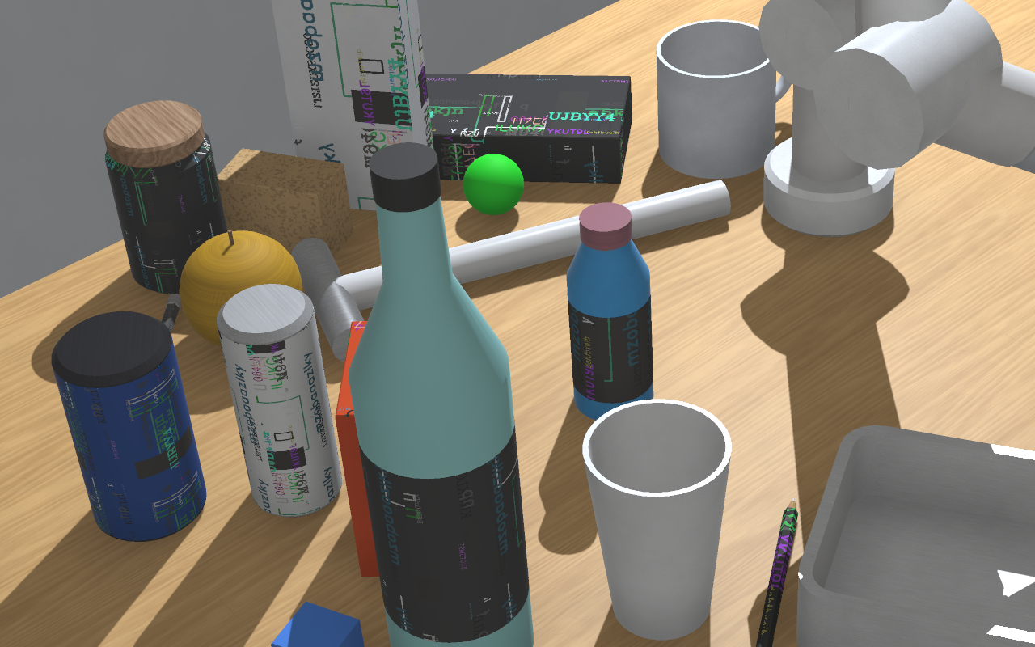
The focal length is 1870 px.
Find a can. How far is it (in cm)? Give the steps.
Pixel: (280, 399)
Edges: (260, 285), (298, 516)
Span in the image = √((298 − 260)² + (516 − 285)²) = 234 px
Actual span ≈ 13.9 cm
Distance = focal length × actual span ÷ span in the image = 1870 × 13.9 ÷ 234 = 111.1 cm
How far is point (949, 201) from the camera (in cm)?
129.2
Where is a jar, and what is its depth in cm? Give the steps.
Pixel: (162, 188)
Edges: (117, 208), (218, 185)
Span in the image = √((218 − 117)² + (208 − 185)²) = 104 px
Actual span ≈ 6.8 cm
Distance = focal length × actual span ÷ span in the image = 1870 × 6.8 ÷ 104 = 122.3 cm
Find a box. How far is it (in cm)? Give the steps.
Pixel: (532, 124)
Edges: (431, 127), (630, 129)
Span in the image = √((630 − 431)² + (129 − 127)²) = 199 px
Actual span ≈ 14.3 cm
Distance = focal length × actual span ÷ span in the image = 1870 × 14.3 ÷ 199 = 134.4 cm
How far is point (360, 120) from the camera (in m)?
1.29
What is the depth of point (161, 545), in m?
1.07
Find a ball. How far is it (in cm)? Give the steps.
Pixel: (493, 184)
Edges: (471, 205), (514, 162)
Span in the image = √((514 − 471)² + (205 − 162)²) = 61 px
Actual span ≈ 4.2 cm
Distance = focal length × actual span ÷ span in the image = 1870 × 4.2 ÷ 61 = 128.8 cm
